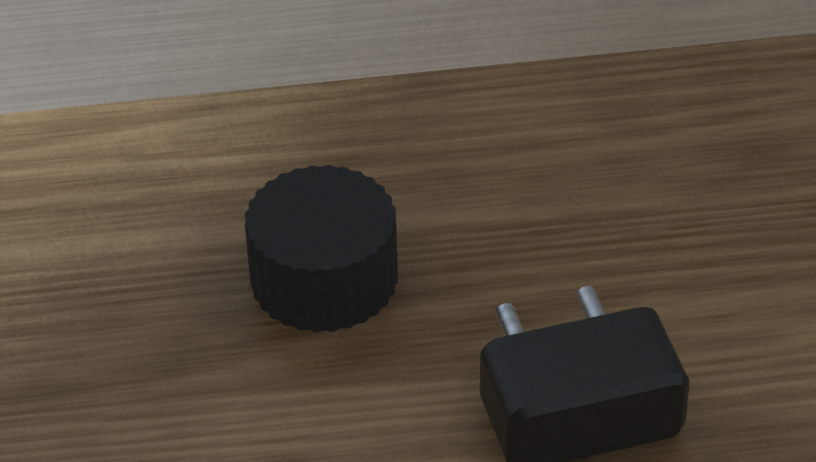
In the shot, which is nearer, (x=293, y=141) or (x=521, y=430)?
(x=521, y=430)

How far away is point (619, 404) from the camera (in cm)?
48.3

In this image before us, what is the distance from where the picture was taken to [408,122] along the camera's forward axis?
573 mm

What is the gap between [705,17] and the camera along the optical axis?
0.66m

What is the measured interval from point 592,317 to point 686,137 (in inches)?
3.39

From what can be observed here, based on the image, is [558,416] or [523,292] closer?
[558,416]

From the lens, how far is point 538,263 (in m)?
0.54

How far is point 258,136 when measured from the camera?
1.871ft

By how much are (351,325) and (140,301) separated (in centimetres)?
5.0

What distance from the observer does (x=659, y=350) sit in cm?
48.8

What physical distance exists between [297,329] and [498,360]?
57 millimetres

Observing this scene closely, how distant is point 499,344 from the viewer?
491 mm

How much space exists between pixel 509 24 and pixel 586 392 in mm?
196

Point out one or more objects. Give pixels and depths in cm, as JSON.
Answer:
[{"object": "plug", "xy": [582, 384], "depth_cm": 48.2}]

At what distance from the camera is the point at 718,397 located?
0.51 metres

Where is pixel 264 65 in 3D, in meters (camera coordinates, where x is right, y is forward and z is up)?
(-0.041, 0.652, 0.047)

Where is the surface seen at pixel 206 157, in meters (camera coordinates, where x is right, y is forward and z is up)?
(-0.050, 0.565, 0.018)

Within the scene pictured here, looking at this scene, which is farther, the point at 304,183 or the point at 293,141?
the point at 293,141
